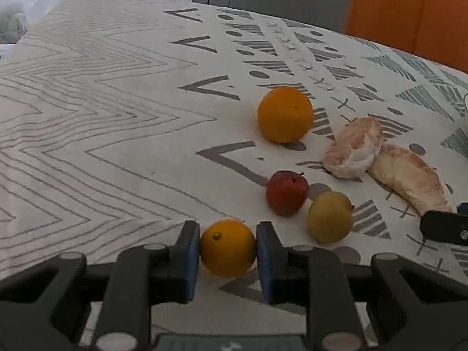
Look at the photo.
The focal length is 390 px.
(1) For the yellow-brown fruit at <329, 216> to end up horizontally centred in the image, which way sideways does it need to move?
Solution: left
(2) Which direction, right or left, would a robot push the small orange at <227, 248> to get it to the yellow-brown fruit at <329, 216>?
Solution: right
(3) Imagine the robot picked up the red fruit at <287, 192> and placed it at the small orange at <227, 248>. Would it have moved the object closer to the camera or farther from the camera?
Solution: closer
